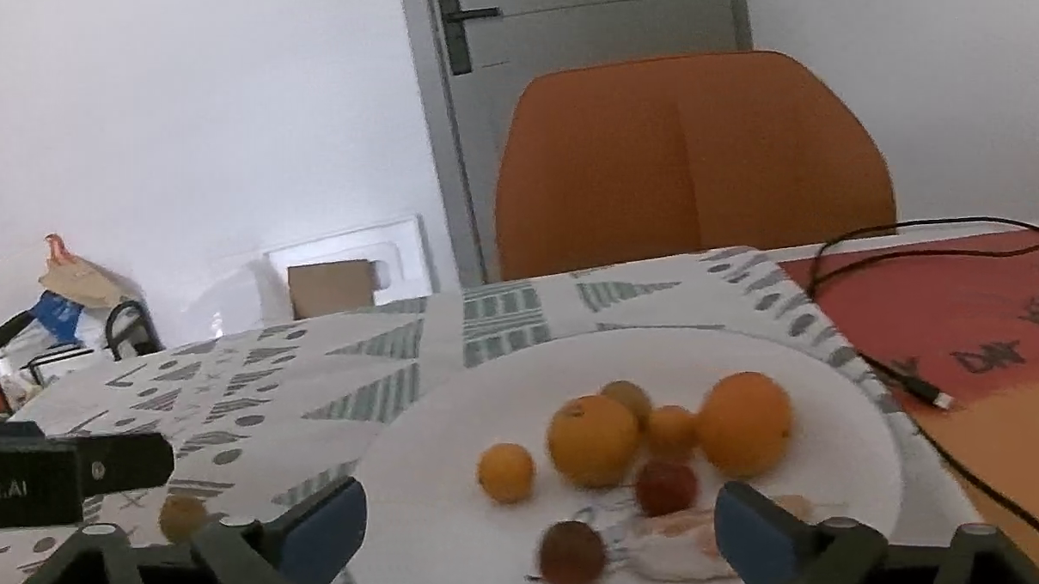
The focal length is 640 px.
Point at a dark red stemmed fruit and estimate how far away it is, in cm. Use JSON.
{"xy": [571, 555], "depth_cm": 20.9}
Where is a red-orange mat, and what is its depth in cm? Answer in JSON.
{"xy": [1035, 325], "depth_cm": 31.8}
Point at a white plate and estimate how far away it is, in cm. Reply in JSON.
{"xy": [819, 375], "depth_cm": 24.6}
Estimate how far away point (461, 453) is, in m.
0.270
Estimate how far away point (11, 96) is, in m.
1.392
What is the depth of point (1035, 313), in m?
0.332
